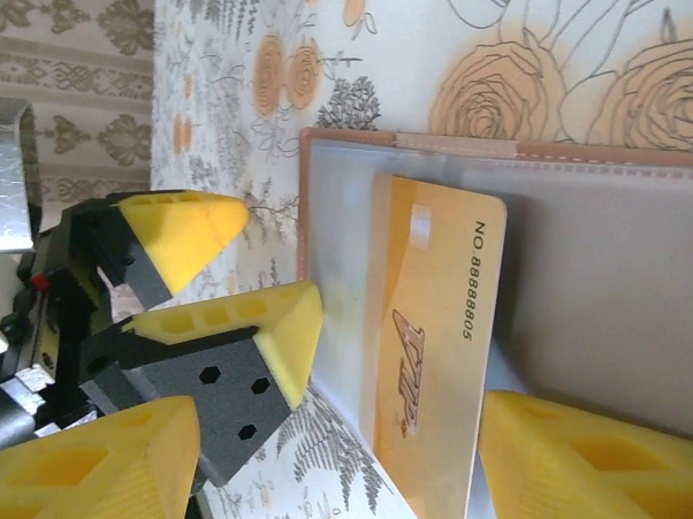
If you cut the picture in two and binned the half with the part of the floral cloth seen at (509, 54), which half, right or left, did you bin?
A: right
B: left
A
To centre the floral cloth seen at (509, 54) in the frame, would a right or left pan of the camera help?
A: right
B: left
A
